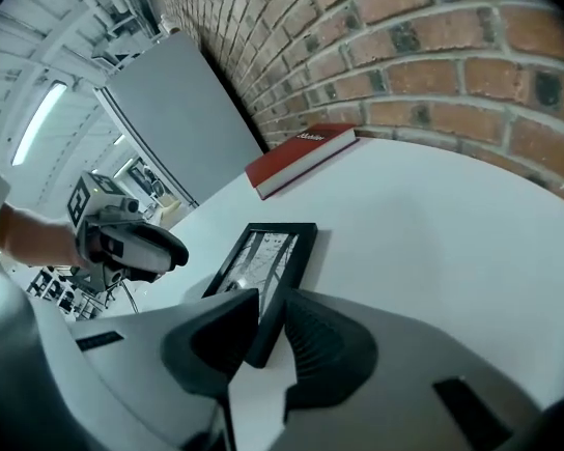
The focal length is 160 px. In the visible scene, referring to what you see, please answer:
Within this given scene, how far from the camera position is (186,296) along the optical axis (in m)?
0.22

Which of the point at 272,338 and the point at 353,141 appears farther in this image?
the point at 353,141

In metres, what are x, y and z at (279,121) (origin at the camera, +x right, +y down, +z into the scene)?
(-0.006, -0.435, 0.580)

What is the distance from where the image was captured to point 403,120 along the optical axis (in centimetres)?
19.9

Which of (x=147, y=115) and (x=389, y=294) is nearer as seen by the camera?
(x=389, y=294)

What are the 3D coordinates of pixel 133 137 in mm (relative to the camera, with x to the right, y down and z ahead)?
(-727, -424, 508)

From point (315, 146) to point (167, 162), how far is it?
2.532 feet

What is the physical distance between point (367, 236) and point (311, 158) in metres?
0.20

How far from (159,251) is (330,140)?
1.092ft

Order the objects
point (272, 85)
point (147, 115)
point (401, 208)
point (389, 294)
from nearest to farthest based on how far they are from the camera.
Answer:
1. point (389, 294)
2. point (401, 208)
3. point (272, 85)
4. point (147, 115)

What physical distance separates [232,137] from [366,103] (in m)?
0.70

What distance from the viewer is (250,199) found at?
339 mm

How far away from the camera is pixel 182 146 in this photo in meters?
0.65

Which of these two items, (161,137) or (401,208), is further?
(161,137)

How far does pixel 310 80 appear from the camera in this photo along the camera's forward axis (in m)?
0.29

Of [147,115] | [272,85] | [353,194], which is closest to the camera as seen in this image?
[353,194]

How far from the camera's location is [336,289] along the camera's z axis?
0.14 m

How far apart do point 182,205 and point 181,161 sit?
0.63m

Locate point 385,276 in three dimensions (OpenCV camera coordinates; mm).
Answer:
(90, 45, 123)

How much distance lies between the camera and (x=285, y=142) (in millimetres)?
399

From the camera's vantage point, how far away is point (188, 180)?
745mm

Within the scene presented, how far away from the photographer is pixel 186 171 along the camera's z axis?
0.72 metres

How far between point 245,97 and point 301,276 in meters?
0.90
